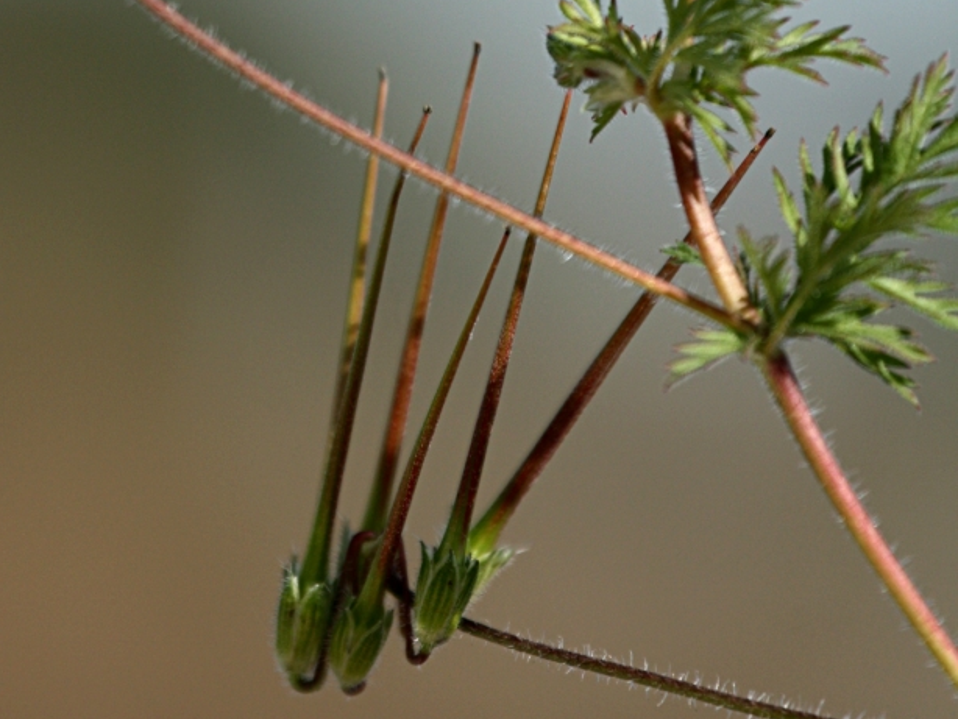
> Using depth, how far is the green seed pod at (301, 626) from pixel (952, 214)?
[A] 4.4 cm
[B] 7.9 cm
[A]
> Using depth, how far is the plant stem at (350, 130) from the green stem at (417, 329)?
2.3 cm
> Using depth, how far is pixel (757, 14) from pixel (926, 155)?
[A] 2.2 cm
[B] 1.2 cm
[B]
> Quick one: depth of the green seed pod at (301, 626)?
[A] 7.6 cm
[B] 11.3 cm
[B]
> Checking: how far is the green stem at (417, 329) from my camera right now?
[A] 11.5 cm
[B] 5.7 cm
[A]
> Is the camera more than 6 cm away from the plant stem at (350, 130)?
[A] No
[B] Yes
[B]
